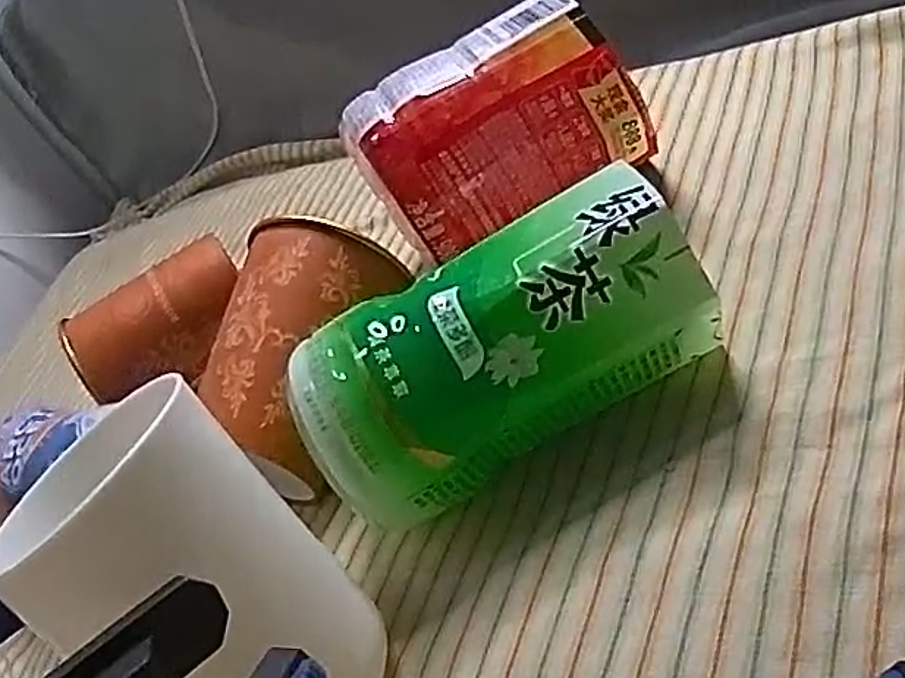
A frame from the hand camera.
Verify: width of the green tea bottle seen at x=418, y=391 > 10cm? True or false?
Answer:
False
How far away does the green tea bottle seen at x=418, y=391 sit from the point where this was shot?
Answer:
Approximately 23.4cm.
